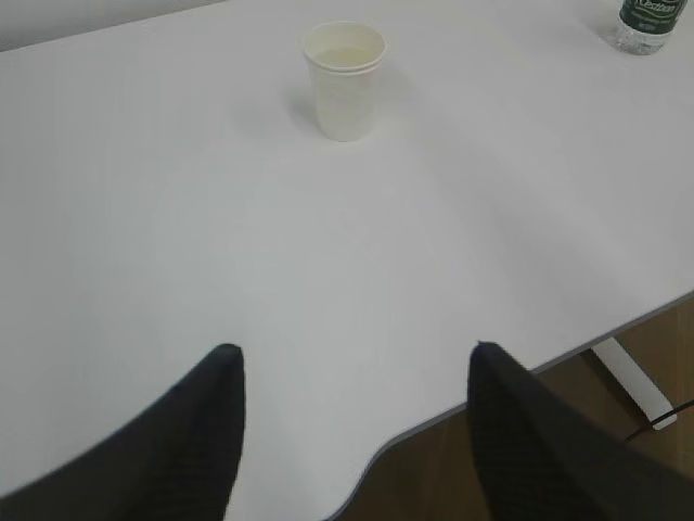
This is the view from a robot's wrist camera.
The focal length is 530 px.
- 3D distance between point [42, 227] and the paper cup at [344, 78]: 27.8 cm.
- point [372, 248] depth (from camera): 42.6 cm.
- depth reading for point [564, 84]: 55.7 cm.
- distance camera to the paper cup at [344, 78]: 44.5 cm.
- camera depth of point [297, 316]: 38.7 cm.
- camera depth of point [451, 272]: 41.0 cm.
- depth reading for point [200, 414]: 9.2 cm.
